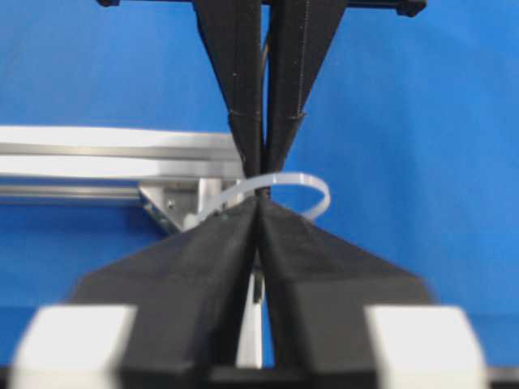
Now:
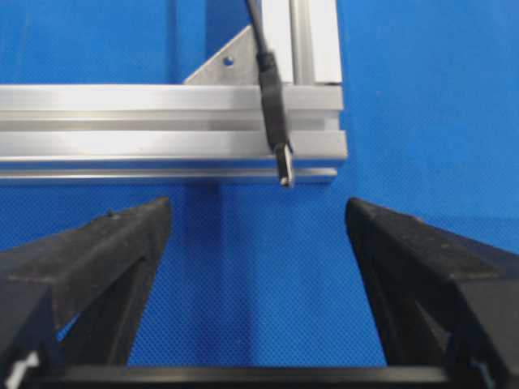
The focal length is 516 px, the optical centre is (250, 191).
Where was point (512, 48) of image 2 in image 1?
out of view
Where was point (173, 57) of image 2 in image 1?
out of view
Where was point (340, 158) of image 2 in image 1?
out of view
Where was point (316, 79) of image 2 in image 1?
out of view
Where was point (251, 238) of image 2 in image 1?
out of view
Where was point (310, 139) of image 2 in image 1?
out of view
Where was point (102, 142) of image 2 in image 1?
out of view
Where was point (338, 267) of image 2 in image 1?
out of view
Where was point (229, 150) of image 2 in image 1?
out of view
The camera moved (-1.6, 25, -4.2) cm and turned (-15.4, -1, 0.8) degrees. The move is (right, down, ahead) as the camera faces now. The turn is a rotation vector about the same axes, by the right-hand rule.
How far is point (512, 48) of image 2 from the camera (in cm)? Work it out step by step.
Same point in image 1: out of view, so can't triangulate
Estimated depth ~ 24.0 cm
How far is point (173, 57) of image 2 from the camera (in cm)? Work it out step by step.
Same point in image 1: out of view, so can't triangulate
Estimated depth ~ 22.6 cm
